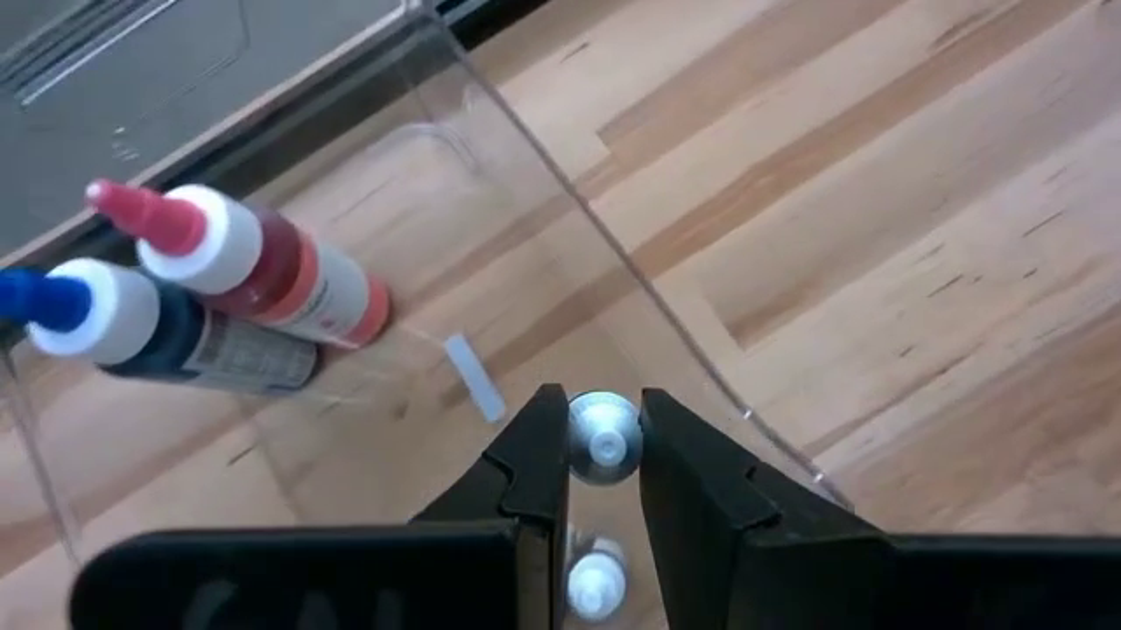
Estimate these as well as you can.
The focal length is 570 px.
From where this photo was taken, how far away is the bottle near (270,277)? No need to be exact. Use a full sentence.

Measured from the camera, the bottle near (270,277) is 18 cm away.

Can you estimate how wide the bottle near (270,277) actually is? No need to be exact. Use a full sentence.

To fit around the bottle near (270,277), the fingers should spread 3 cm.

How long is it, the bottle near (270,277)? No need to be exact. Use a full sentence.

The actual length of the bottle near (270,277) is close to 11 cm.

